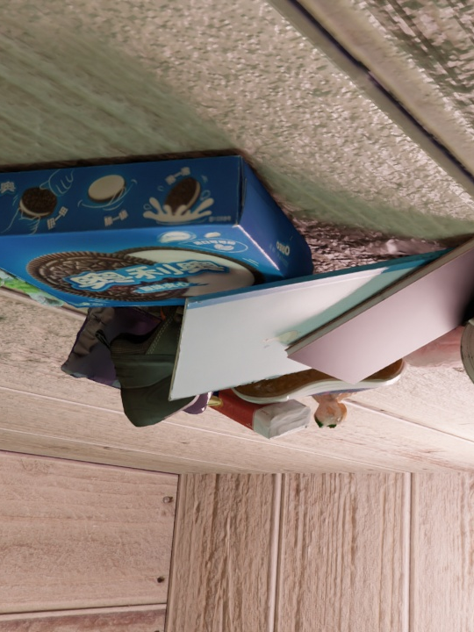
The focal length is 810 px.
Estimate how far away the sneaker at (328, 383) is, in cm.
105.9
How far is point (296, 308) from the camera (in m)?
0.735
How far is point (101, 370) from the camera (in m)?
0.874
